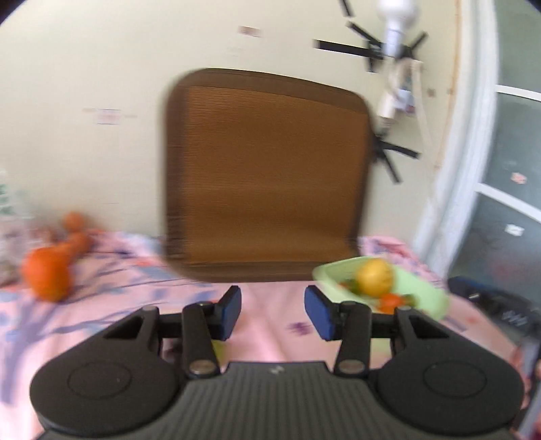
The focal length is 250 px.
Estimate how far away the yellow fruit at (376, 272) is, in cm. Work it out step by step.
Physical span: about 6.1 cm
Edges: (369, 296), (381, 258)
Apparent span = sqrt((381 - 369)^2 + (296 - 258)^2) = 40 px
Depth = focal length * physical span / apparent span = 250 * 6.1 / 40 = 38.1 cm
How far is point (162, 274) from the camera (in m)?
0.342
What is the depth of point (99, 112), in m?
0.291
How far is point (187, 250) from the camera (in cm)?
40.7
